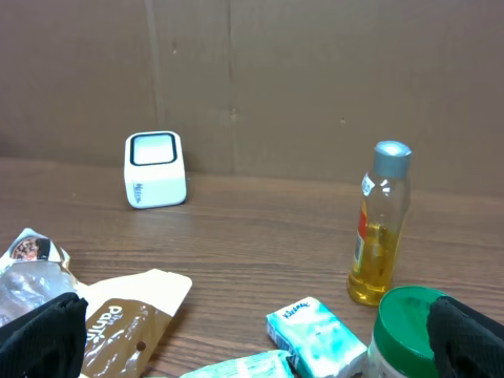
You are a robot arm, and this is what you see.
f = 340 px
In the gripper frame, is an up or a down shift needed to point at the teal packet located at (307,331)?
down
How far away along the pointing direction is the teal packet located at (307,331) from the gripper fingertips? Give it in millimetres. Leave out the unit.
136
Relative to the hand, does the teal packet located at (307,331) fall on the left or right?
right
